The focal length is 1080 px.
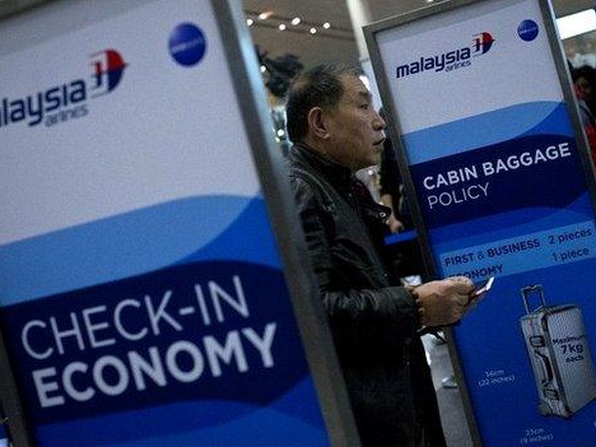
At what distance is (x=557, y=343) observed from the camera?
12.7 ft

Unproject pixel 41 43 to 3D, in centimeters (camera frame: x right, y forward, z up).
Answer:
(-40, 170, 28)

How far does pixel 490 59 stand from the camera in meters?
3.86

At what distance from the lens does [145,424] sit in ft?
5.62

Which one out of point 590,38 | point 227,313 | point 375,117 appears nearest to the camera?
point 227,313

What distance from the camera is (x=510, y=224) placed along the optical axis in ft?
12.9

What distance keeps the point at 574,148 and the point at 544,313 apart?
1.97 feet

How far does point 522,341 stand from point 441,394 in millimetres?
2517

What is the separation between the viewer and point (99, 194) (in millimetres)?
1683

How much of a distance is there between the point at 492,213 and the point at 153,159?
247cm

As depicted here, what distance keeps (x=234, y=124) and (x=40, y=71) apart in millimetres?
344

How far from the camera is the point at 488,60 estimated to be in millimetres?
3861

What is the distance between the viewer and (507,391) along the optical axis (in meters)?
4.03

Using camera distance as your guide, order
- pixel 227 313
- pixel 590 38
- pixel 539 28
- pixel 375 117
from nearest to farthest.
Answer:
1. pixel 227 313
2. pixel 375 117
3. pixel 539 28
4. pixel 590 38

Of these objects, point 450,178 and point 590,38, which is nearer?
point 450,178

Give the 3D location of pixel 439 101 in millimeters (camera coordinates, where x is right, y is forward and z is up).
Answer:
(521, 3967, 449)

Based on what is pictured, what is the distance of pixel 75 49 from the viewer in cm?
168

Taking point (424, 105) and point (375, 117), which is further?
point (424, 105)

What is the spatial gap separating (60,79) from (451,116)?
2445 millimetres

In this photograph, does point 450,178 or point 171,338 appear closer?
point 171,338

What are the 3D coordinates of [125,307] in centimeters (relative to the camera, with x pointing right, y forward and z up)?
(-27, 169, -13)

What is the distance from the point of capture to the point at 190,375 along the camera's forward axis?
1.67 meters

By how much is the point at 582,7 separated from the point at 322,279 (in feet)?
52.4
